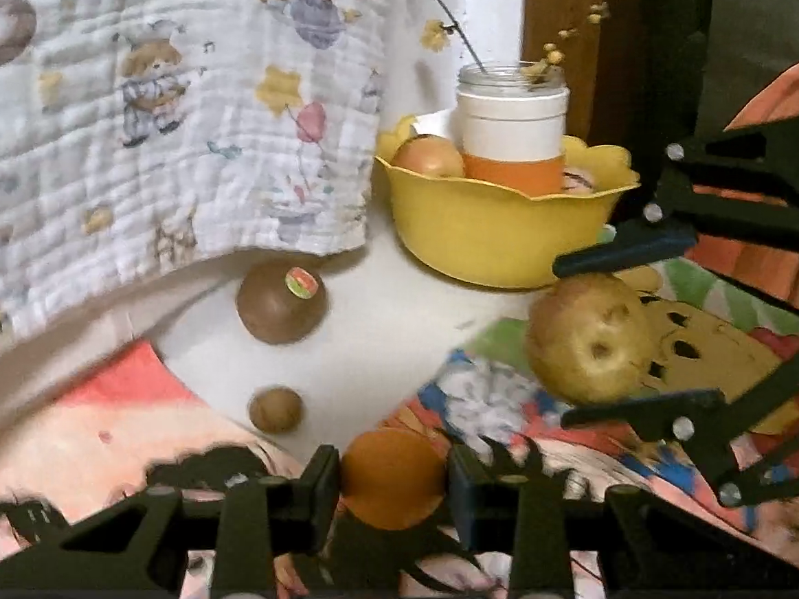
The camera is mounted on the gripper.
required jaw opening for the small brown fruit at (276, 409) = 3.1 cm
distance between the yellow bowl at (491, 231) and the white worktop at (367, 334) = 11.1 cm
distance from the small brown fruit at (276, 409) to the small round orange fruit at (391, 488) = 12.3 cm
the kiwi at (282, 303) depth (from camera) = 31.5 cm
